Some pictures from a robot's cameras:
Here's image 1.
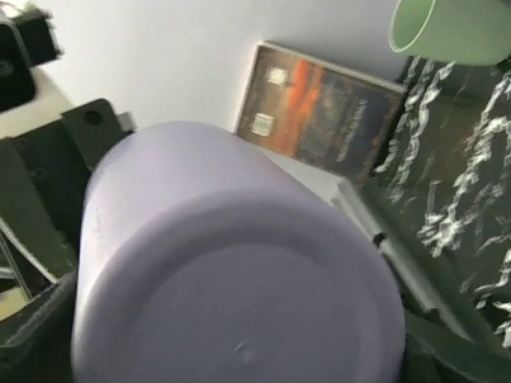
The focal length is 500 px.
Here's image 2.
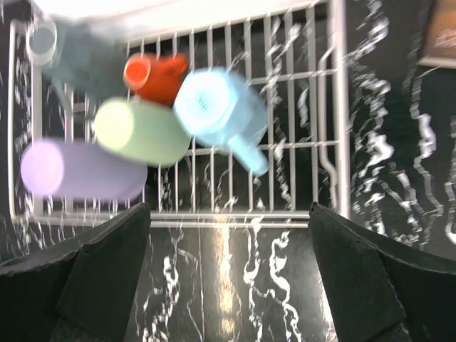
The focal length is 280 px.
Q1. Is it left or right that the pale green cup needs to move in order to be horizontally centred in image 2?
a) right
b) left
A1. a

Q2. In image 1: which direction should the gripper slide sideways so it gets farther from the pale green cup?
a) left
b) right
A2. a

